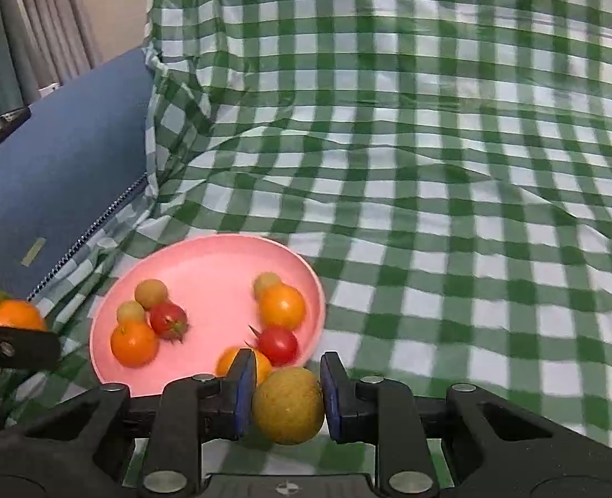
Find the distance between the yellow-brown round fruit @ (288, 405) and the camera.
11 cm
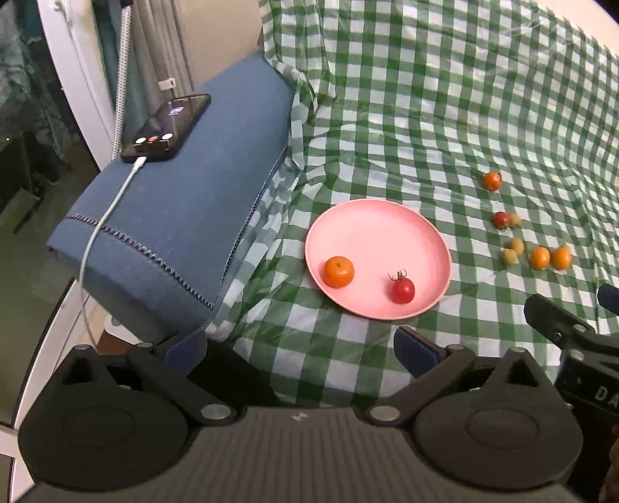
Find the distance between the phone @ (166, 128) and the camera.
30 cm
